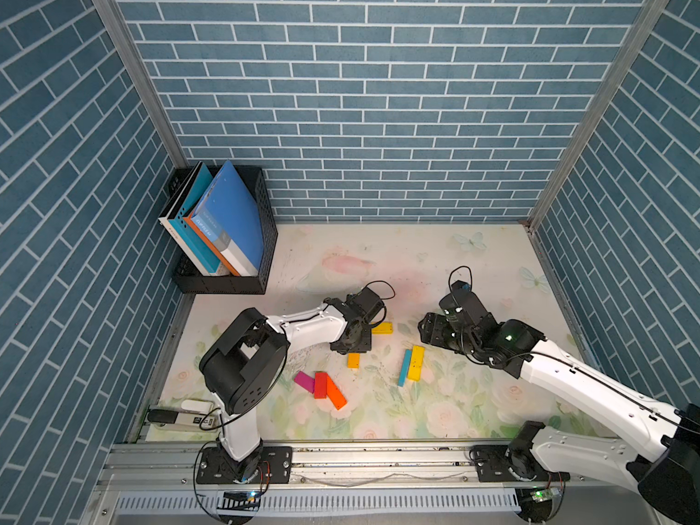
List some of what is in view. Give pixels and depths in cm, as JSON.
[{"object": "teal long block", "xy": [406, 361], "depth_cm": 87.8}, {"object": "magenta block", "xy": [301, 379], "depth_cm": 87.2}, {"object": "red block", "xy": [321, 387], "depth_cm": 84.3}, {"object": "orange block", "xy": [335, 395], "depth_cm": 85.1}, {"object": "blue book", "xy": [230, 213], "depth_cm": 102.3}, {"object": "black mesh file basket", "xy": [187, 275], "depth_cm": 105.3}]
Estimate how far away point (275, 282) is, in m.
1.076
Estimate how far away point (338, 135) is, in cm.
100.8
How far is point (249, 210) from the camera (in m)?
1.052
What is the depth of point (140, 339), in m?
0.872
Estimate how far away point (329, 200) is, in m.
1.206
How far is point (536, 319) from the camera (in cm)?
99.8
